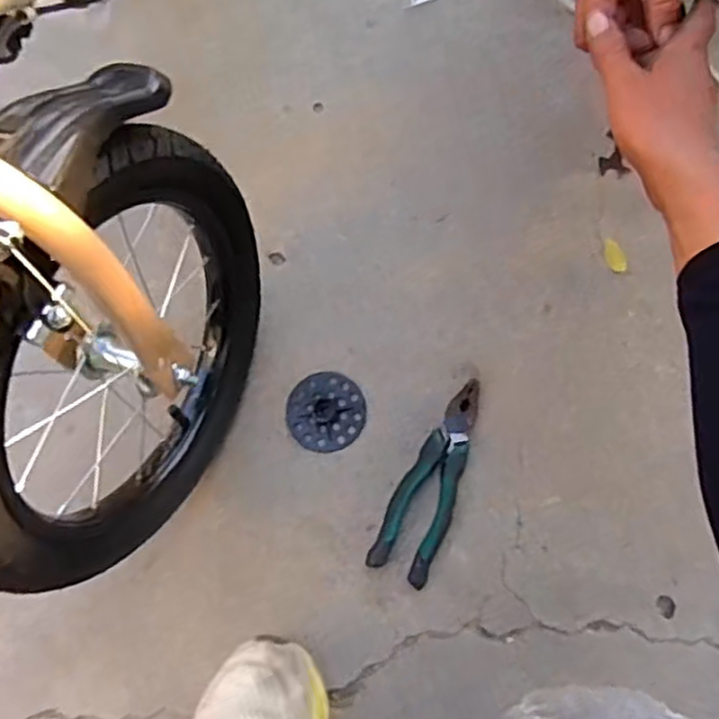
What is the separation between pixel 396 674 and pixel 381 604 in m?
0.061

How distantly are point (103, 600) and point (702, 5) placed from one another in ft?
2.272

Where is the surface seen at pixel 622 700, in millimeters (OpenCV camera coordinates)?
(231, 298, 599)

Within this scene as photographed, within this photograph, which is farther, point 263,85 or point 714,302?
point 263,85

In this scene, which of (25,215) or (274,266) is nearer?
(25,215)

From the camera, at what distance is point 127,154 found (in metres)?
0.441

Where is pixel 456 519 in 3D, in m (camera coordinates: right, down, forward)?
(0.092, 0.148, 0.642)

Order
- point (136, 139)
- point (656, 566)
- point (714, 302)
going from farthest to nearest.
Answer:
1. point (656, 566)
2. point (136, 139)
3. point (714, 302)

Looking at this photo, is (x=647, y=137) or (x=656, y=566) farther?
(x=656, y=566)

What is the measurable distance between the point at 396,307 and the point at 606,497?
27.1cm

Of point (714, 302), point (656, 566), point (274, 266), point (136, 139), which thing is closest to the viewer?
point (714, 302)

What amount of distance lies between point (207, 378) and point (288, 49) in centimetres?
37.3

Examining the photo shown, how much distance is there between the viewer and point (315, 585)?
65.4cm

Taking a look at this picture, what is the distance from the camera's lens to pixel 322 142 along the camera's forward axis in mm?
726

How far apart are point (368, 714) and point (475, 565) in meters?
0.159

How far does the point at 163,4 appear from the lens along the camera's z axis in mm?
740

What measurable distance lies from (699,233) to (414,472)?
1.187ft

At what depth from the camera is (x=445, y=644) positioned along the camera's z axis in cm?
62.8

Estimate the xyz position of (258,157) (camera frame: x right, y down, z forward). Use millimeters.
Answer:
(-104, -211, 723)

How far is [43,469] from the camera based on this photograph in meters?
0.708

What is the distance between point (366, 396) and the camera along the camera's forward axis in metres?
0.675

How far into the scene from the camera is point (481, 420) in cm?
65.6

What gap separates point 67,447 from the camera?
72.4 centimetres
